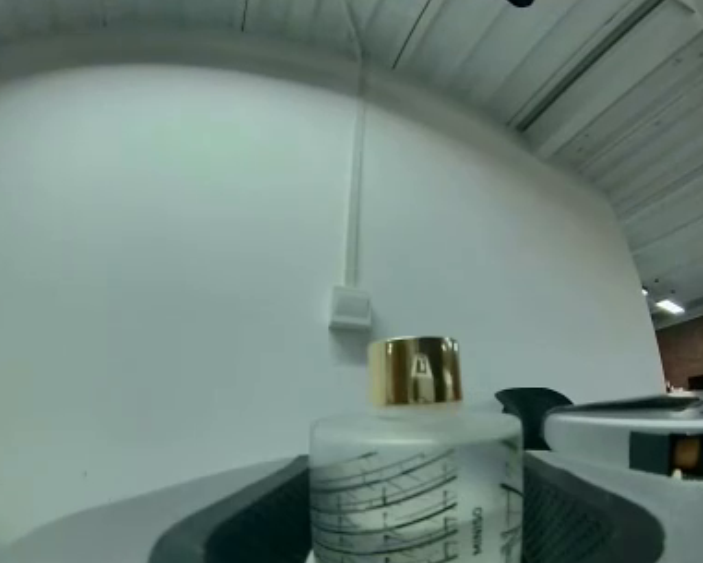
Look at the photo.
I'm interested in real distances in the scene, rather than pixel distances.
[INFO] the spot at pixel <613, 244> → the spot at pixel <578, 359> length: 1.065 m
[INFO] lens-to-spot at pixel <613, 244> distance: 1.242 m
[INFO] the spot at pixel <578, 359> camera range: 0.748 m
